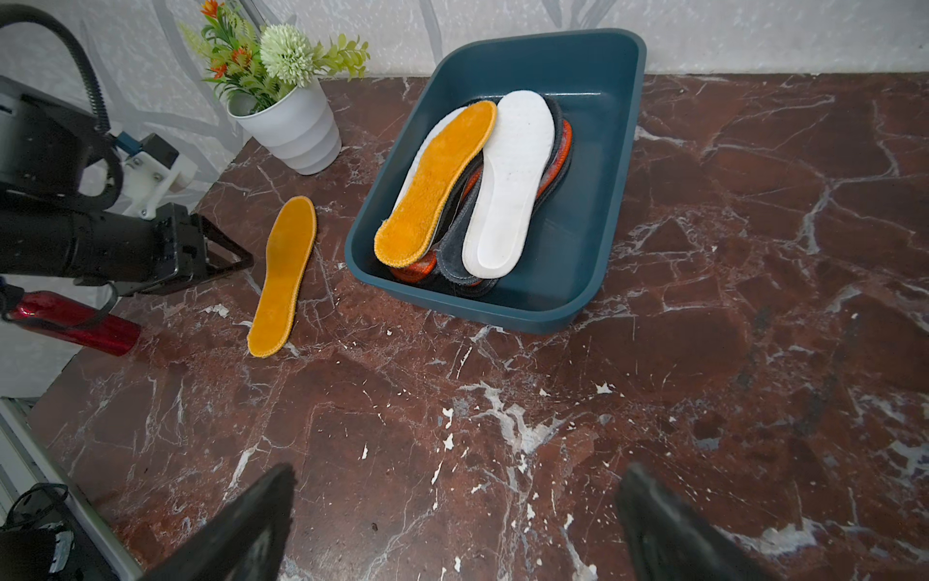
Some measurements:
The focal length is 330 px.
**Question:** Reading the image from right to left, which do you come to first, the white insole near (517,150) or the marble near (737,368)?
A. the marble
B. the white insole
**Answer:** A.

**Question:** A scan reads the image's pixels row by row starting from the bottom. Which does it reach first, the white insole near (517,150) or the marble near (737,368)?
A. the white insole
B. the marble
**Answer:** B.

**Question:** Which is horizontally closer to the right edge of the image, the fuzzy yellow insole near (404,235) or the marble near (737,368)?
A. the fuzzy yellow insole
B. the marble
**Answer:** B.

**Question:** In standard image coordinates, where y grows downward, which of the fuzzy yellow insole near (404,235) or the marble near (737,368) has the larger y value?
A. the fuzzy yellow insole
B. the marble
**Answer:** B.

